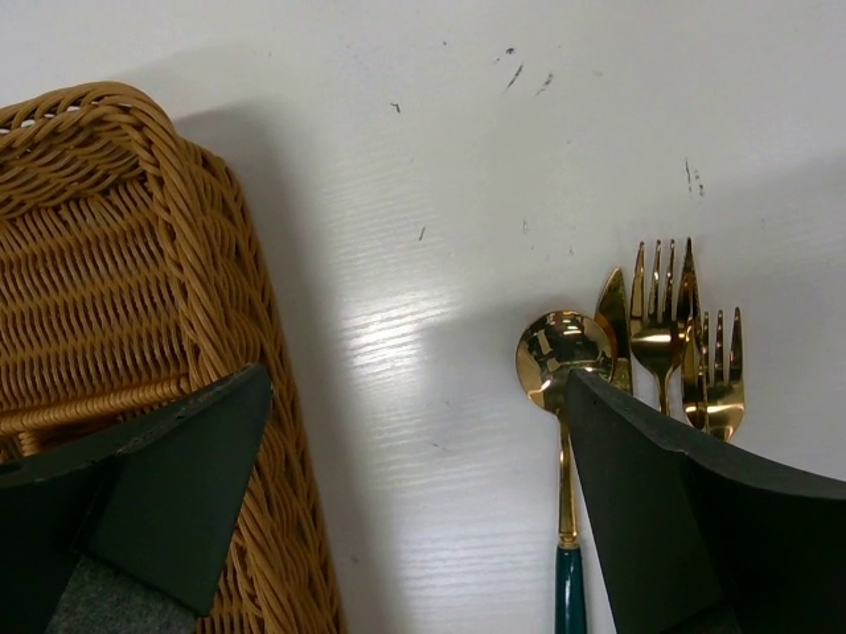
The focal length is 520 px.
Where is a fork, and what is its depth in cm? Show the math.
Position in the image: (656, 340)
Opposite edges: (631, 329), (679, 327)
Apparent span = sqrt((679 - 631)**2 + (329 - 327)**2) = 48 px
Actual span ~ 1.9 cm
Depth = focal length * actual span / apparent span = 520 * 1.9 / 48 = 20.6 cm
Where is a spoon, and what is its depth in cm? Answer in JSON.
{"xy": [562, 342], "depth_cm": 19.9}
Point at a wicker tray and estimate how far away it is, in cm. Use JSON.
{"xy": [136, 293], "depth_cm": 26.3}
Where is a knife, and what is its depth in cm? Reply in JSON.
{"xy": [612, 313], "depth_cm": 21.9}
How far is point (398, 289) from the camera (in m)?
0.241
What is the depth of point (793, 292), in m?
0.207
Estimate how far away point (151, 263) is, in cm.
26.0
